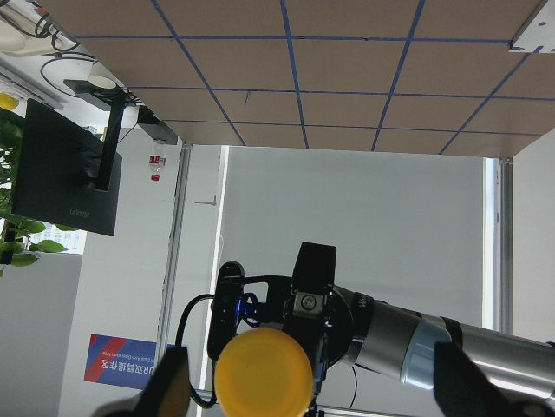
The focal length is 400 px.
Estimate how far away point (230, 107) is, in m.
1.20
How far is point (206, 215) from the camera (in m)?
2.70
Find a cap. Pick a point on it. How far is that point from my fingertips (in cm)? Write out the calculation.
Where the fingertips would meet: pixel (308, 354), depth ≈ 16.0 cm
Cap: pixel (264, 373), depth ≈ 16.5 cm
Forward = object depth − fingertip depth = 16.5 − 16.0 = 0.5 cm
Right of the fingertips ≈ -1.8 cm
Down from the fingertips ≈ 1.0 cm
Straight-line distance = √(forward² + right² + down²) = √(0.5² + (-1.8)² + 1.0²) = 2.1 cm
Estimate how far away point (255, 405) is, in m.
0.16
